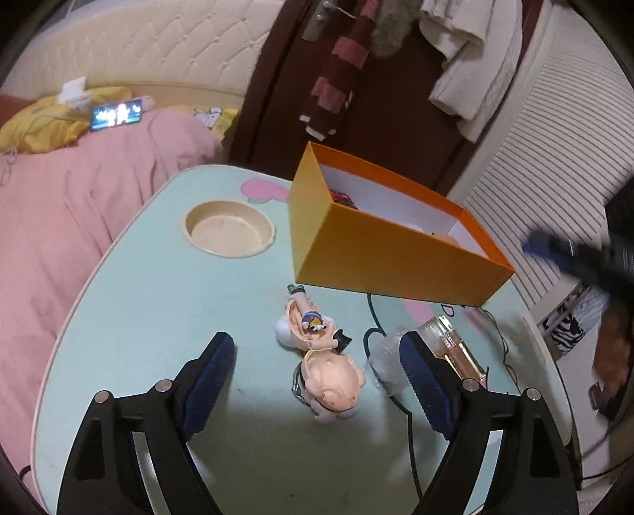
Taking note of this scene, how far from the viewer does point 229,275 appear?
6.04 inches

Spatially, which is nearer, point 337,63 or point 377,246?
point 377,246

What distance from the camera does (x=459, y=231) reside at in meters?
0.292

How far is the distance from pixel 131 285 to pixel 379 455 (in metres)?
0.172

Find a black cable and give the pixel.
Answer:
[505,345]

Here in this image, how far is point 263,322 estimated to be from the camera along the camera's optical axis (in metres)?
0.138

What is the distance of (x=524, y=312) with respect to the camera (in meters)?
0.312

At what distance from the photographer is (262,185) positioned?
0.256 metres

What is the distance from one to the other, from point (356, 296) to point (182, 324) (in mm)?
125

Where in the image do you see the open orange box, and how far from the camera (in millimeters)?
[396, 254], 163 millimeters

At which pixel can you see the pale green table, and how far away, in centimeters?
(158,301), 11.8 centimeters

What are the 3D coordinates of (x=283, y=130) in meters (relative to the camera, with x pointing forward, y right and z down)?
(0.662, -0.103, -0.427)

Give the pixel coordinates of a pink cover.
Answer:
(79,206)

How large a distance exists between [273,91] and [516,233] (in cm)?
84.4

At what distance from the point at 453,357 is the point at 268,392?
0.133 m

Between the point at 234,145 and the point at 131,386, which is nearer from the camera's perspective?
the point at 131,386

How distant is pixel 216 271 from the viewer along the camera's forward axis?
15.1cm

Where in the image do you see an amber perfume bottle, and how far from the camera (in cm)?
(451, 345), 15.9 cm

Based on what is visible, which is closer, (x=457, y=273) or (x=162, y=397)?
(x=162, y=397)

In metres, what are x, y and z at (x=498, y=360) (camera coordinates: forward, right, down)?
(0.193, 0.194, 0.098)

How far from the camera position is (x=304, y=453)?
0.299 feet

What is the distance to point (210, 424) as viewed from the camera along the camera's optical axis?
0.086m

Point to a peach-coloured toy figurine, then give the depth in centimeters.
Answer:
(323, 370), 10.8 centimeters
